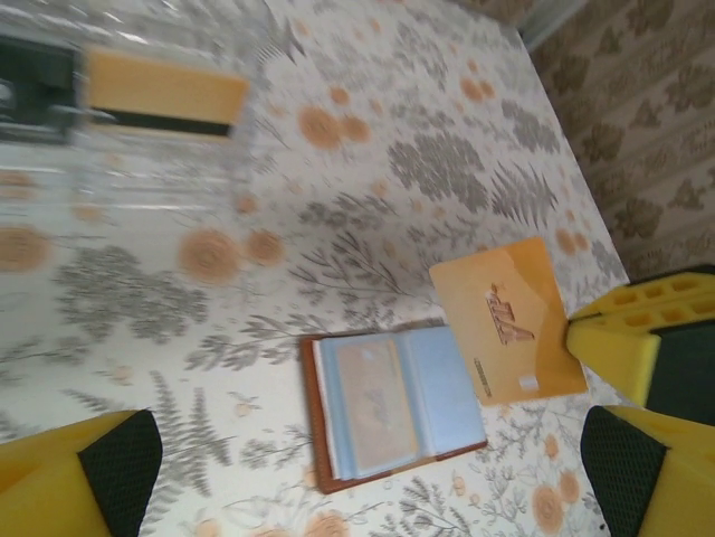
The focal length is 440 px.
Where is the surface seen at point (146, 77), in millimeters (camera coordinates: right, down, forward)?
(-122, -109, 246)

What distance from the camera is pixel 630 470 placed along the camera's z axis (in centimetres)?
7.8

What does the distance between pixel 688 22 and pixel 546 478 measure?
65.8 cm

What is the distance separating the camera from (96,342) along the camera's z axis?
0.244 meters

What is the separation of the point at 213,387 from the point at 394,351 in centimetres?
13.7

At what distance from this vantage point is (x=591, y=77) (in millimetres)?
734

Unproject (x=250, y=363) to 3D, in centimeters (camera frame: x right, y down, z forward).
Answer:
(-7.3, 6.2, 28.9)

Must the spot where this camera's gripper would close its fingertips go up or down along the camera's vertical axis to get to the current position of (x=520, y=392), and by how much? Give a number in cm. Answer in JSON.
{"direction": "down", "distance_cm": 2.7}

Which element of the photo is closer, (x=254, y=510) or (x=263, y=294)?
(x=254, y=510)

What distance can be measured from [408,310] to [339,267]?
0.242ft

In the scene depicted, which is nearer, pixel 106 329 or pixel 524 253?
pixel 524 253

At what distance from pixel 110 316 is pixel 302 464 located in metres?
0.150

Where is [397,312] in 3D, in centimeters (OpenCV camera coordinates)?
(3.1, 3.7, 37.3)

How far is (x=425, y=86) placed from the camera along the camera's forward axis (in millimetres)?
528

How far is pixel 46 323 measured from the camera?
234mm

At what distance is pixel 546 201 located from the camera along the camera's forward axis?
1.930 feet

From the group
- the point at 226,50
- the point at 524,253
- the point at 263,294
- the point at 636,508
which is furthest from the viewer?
the point at 226,50

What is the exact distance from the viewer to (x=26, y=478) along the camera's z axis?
0.065 metres

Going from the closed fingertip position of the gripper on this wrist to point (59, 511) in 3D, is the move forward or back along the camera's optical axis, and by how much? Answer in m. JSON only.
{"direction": "back", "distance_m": 0.028}

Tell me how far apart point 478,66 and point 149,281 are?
0.553 metres

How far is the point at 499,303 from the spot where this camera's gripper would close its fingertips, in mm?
128

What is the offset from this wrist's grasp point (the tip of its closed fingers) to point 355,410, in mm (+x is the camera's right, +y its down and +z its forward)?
(-6, 64, 211)

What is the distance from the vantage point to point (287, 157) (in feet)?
1.212

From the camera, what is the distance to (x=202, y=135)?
297 millimetres

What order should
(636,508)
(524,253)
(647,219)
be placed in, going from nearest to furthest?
(636,508) < (524,253) < (647,219)

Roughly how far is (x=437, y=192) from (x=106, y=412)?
0.355 m
